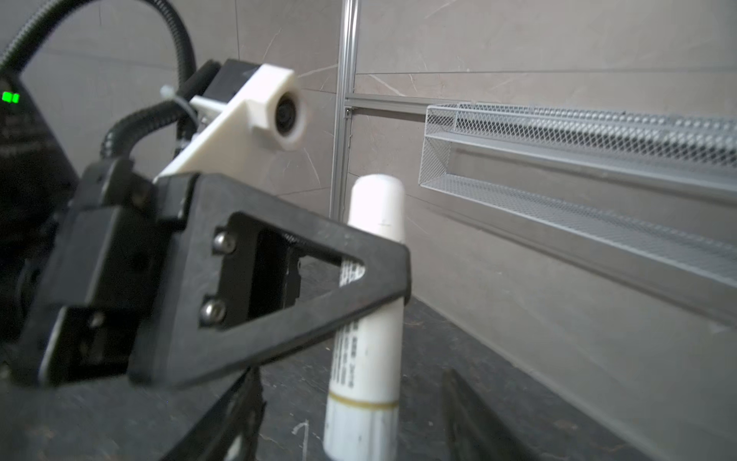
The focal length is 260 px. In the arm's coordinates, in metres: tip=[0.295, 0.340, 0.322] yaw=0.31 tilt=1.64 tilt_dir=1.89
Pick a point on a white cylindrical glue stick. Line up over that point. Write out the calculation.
White cylindrical glue stick: at (362, 413)
Going straight down, the gripper lands at: (349, 378)
Gap right in the image ~ 0.003 m
Gap up in the image ~ -0.016 m
Image right, in the arm's axes = (cos(yaw), sin(yaw)) = (cos(0.31), sin(0.31)) = (0.952, 0.305)
Image up, in the arm's axes = (-sin(yaw), cos(yaw)) = (-0.305, 0.952)
Move = gap right * image right + gap up * image up = 0.003 * (0.952, 0.305) + (-0.016) * (-0.305, 0.952) = (0.008, -0.014) m
Target = tip + move = (0.295, 0.340) + (0.008, -0.014) = (0.303, 0.326) m
Length of the move = sqrt(0.008**2 + (-0.014)**2) = 0.016 m
Lined up to begin with (within 0.02 m)? 0.016 < 0.02, so yes
